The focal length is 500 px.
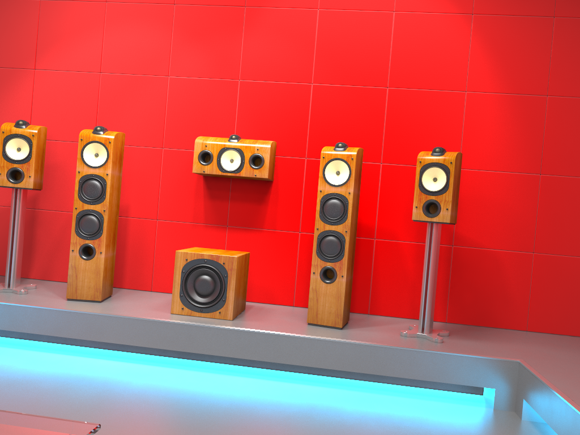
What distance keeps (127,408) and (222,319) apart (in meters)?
0.79

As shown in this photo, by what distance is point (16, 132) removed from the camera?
9.92ft

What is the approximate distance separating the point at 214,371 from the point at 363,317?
40.6 inches

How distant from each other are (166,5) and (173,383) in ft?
8.25

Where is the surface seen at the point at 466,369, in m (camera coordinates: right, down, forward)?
(0.87, 0.75, 2.47)

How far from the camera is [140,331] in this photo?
2678mm

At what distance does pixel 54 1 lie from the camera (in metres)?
3.58

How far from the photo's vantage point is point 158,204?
3.49 meters

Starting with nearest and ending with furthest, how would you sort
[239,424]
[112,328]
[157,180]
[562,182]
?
[239,424]
[112,328]
[562,182]
[157,180]

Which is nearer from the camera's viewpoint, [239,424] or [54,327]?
[239,424]

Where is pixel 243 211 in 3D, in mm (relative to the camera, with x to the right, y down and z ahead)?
(-314, -40, 3417)

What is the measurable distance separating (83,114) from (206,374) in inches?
81.9

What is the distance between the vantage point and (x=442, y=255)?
3258mm

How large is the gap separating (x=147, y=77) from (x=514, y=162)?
2523mm

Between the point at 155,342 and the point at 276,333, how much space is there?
0.65 meters

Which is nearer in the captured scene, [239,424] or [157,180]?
[239,424]

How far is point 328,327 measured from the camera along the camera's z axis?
2.82 metres

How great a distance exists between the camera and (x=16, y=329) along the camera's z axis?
9.07ft

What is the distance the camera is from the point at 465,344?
2.69 meters

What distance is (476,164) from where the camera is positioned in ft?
10.6

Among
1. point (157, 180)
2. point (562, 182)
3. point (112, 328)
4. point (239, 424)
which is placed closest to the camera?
point (239, 424)

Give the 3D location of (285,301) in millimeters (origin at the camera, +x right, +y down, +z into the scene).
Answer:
(-29, 566, 3381)

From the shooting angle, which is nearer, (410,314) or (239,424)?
(239,424)
